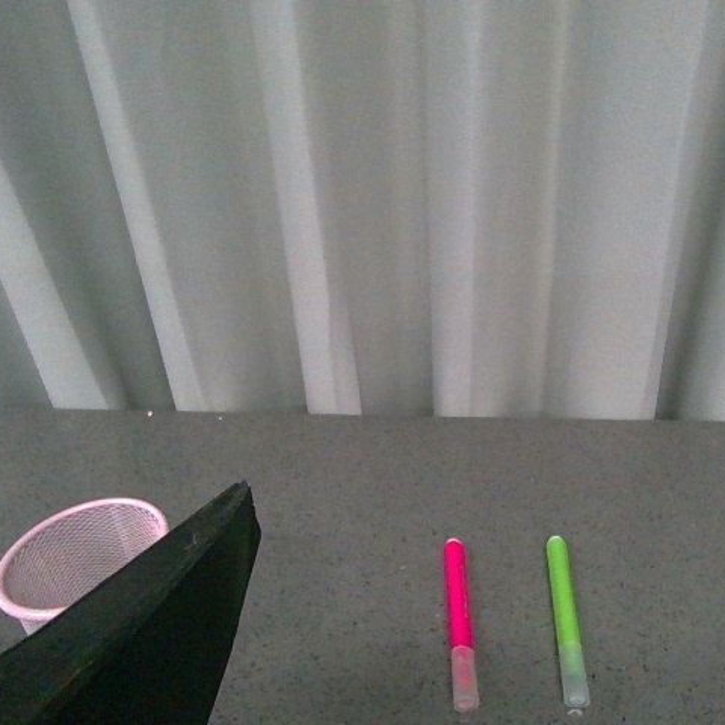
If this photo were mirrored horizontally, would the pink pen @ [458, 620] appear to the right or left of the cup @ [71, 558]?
left
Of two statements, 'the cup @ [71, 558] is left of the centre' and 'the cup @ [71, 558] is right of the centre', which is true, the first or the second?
the first
